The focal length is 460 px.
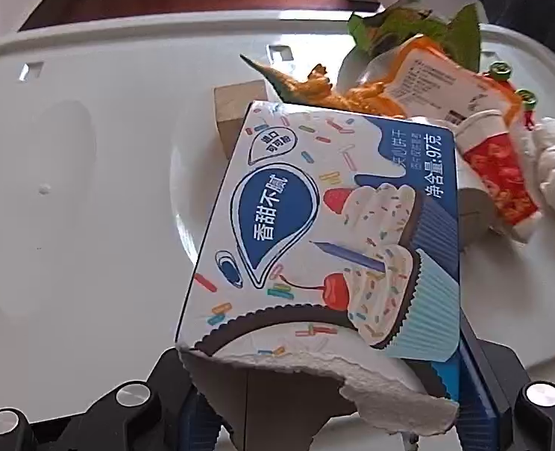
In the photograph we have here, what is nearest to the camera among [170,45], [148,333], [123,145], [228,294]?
[228,294]

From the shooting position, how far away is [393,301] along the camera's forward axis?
0.09 m

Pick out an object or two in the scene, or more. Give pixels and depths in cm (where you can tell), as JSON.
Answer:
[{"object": "small tan wooden block", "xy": [239, 103]}, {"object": "torn blue-and-white biscuit box", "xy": [330, 251], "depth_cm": 9.1}]

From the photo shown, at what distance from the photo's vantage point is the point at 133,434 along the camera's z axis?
0.238ft

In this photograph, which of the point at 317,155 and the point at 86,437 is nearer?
the point at 86,437

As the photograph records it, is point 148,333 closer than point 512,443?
No

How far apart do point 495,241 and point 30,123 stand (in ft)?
1.09

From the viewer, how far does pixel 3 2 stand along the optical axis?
839 mm

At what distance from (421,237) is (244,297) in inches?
1.54

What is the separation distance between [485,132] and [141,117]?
23.2 cm

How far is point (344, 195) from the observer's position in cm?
9.8

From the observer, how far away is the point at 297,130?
4.26 inches

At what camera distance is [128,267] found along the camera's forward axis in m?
0.23

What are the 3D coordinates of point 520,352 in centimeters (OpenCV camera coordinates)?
(12.2, 6.7, 20.5)

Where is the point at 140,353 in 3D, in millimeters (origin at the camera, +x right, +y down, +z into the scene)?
(-64, 59, 200)

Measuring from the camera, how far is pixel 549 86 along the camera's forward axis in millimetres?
395

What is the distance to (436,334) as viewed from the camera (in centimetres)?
8.3

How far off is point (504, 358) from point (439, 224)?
32mm
